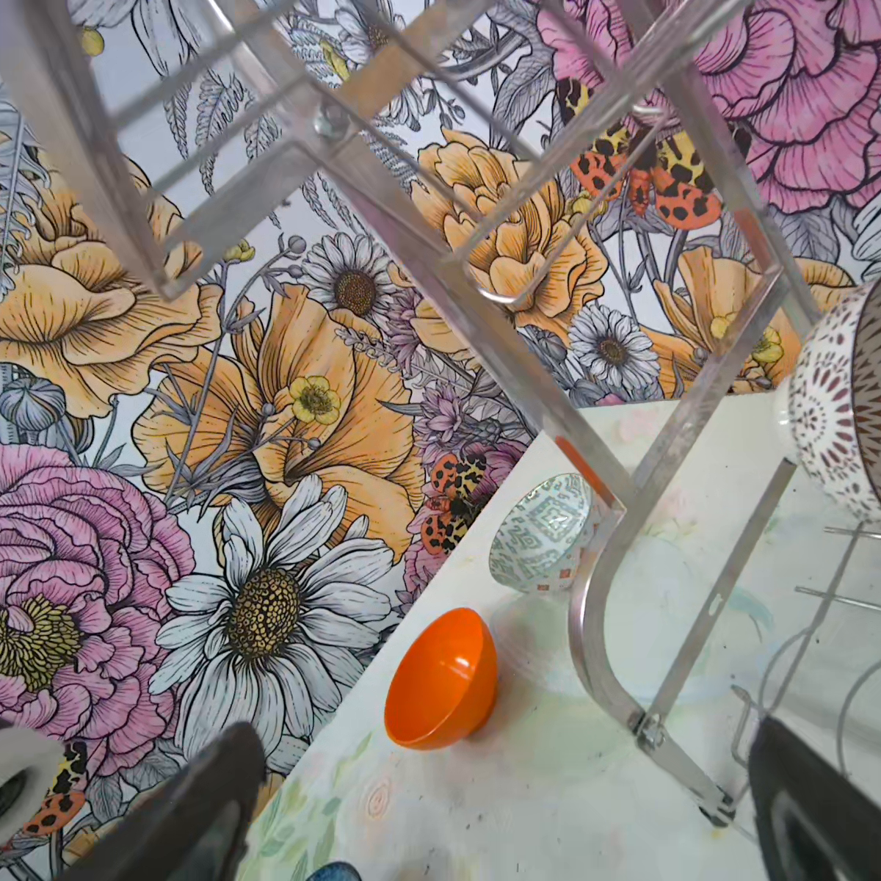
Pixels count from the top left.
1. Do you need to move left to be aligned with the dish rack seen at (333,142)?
yes
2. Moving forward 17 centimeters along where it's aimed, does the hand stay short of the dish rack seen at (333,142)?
no
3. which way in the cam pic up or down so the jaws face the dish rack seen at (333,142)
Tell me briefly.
It's up.
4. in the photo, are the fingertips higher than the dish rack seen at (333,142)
No.
